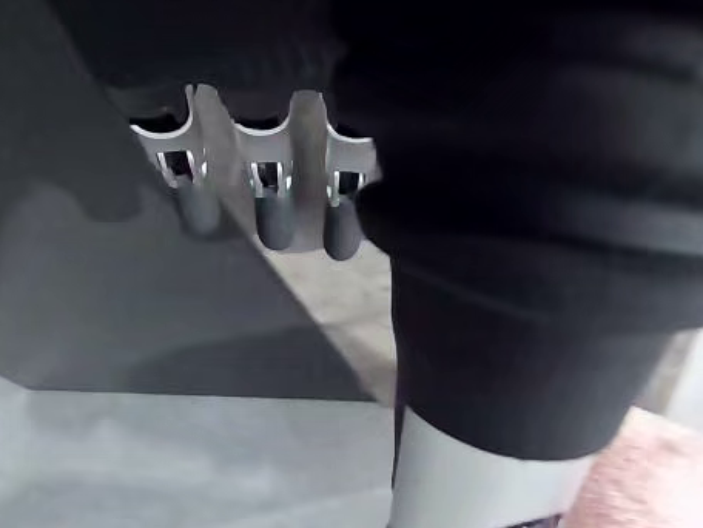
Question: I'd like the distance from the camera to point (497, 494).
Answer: Estimated at 0.07 metres.

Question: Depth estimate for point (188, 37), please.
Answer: 0.07 metres, roughly.

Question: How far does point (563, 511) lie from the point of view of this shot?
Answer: 0.07 metres from the camera.

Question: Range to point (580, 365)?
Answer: Depth: 0.06 metres.

